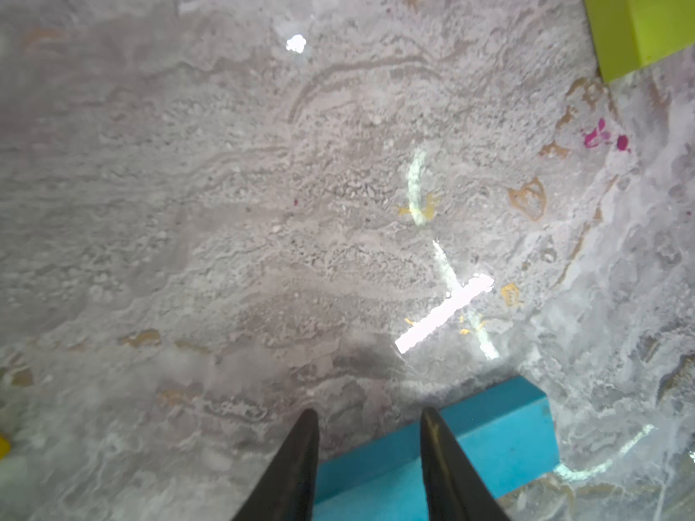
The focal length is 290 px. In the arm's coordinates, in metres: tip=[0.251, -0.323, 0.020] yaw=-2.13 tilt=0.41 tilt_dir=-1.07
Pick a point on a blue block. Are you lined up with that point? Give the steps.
Blue block: at (369, 483)
Going straight down, the gripper lands at: (363, 400)
Error right in the image ~ -0.001 m
Error up in the image ~ -0.019 m
Image right, in the arm's axes = (cos(yaw), sin(yaw)) = (cos(-2.13), sin(-2.13)) = (-0.531, -0.848)
Image up, in the arm's axes = (-sin(yaw), cos(yaw)) = (0.848, -0.531)
Move = error right * image right + error up * image up = -0.001 * (-0.531, -0.848) + (-0.019) * (0.848, -0.531) = (-0.016, 0.011) m
New position = tip + move = (0.251, -0.323) + (-0.016, 0.011) = (0.235, -0.312) m
Length of the move = sqrt((-0.016)**2 + 0.011**2) = 0.019 m
Lined up (within 0.02 m)? 0.019 < 0.02, so yes
